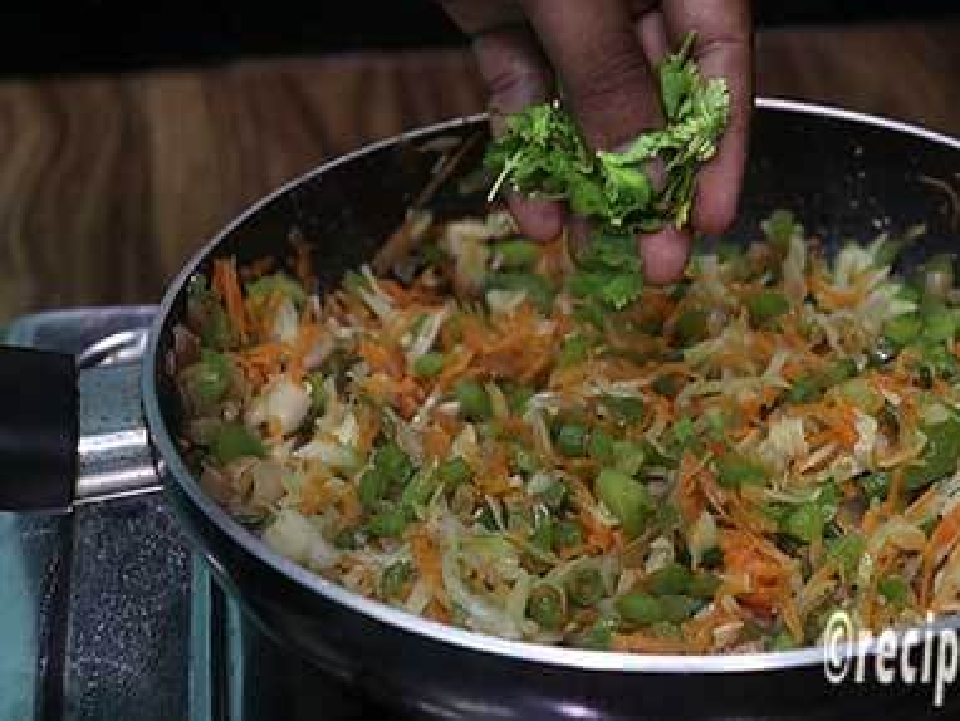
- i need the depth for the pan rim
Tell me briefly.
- Its depth is about 21.3 inches.
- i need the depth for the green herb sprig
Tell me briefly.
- Its depth is about 25.8 inches.
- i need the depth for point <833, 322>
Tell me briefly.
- Its depth is about 28.7 inches.
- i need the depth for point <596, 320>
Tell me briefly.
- Its depth is about 28.6 inches.
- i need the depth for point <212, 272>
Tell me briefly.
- Its depth is about 27.0 inches.
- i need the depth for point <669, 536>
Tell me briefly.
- Its depth is about 25.3 inches.
